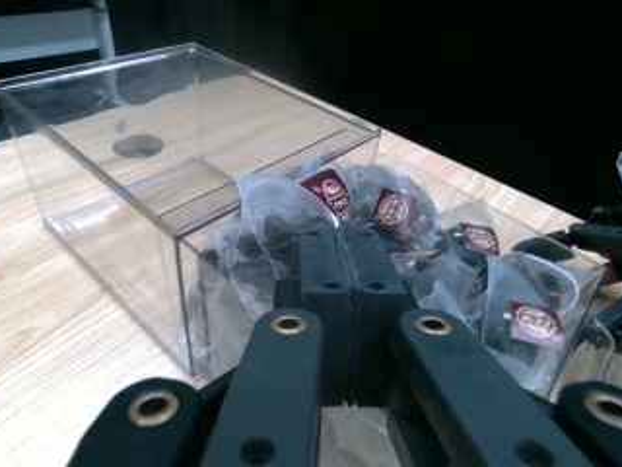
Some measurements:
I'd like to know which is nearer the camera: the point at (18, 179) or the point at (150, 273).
The point at (150, 273)
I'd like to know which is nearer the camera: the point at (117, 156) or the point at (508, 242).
The point at (508, 242)
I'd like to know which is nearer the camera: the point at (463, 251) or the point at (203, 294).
The point at (203, 294)
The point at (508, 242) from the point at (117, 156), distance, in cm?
Around 29.9 centimetres
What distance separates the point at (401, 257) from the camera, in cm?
Around 19.2 centimetres
